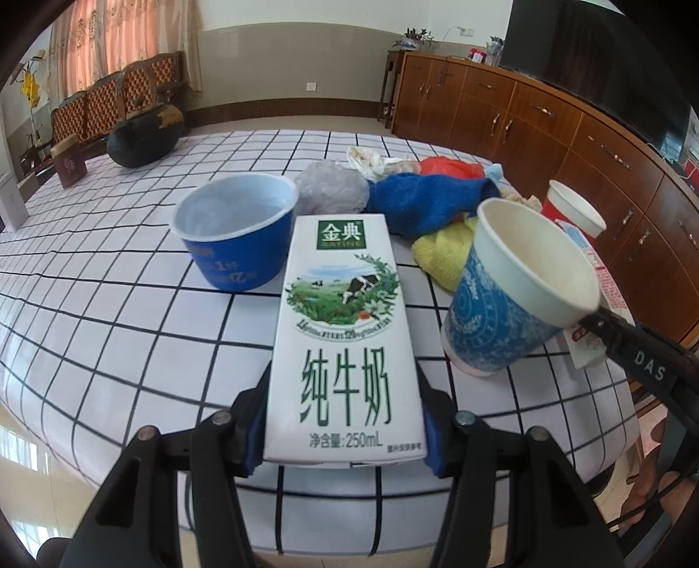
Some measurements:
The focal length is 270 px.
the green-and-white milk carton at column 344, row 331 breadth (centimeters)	5.1
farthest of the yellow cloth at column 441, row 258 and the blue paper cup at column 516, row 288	yellow cloth
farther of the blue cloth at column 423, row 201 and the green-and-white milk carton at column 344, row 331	blue cloth
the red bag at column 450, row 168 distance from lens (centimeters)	22.0
